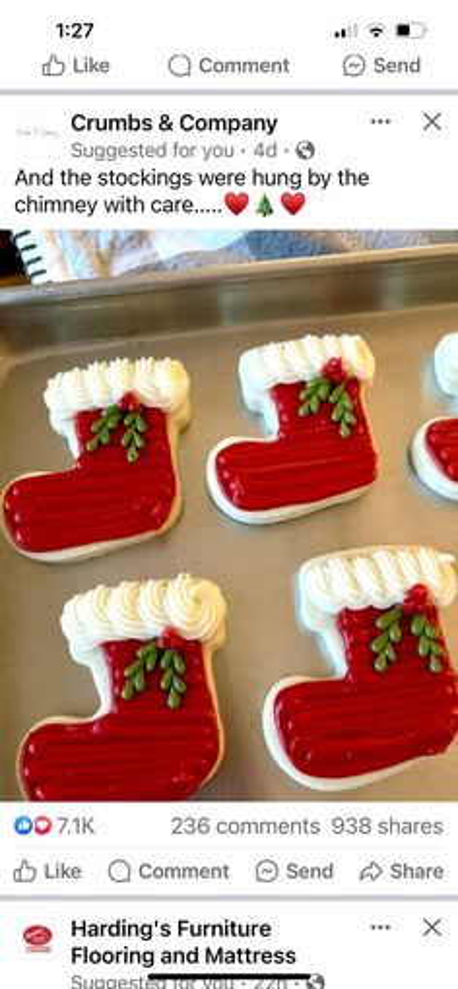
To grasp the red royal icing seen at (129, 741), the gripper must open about 7 cm.
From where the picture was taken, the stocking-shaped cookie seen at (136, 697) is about 54 cm away.
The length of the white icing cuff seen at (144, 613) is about 6 cm.
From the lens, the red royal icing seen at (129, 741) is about 54 cm away.
